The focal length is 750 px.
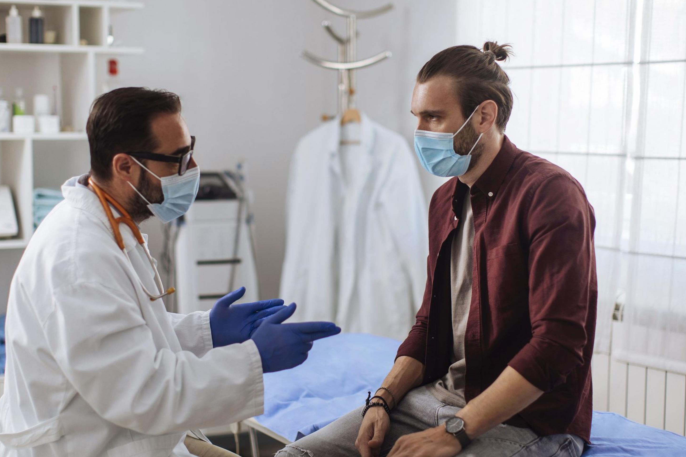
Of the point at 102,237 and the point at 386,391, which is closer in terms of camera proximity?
the point at 102,237

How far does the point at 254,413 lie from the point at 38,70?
2461mm

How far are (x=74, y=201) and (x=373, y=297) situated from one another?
2.04m

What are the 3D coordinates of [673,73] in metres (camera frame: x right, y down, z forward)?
(1.08, -0.51, 2.48)

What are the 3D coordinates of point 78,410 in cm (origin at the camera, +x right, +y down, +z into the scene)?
(-49, 34, 137)

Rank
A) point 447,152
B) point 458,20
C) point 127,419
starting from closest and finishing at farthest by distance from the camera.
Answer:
1. point 127,419
2. point 447,152
3. point 458,20

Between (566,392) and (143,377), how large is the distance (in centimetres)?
88

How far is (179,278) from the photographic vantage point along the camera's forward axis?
335 cm

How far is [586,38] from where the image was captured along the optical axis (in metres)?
2.78

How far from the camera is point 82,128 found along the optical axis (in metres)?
3.22

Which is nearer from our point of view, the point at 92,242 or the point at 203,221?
the point at 92,242

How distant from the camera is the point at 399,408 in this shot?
70.0 inches

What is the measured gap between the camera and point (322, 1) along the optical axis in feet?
11.3

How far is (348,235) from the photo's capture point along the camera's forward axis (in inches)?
135

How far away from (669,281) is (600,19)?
3.17 ft

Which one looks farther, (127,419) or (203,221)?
(203,221)

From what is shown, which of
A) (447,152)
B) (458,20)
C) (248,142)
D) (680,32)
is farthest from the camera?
(248,142)

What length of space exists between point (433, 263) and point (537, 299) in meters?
0.37

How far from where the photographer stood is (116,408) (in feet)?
4.31

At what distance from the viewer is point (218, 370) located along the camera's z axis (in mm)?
1423

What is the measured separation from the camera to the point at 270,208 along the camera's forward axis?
410 centimetres

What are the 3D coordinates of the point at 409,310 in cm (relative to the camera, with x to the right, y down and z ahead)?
(30, 37, 338)

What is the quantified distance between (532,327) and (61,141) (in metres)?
2.55
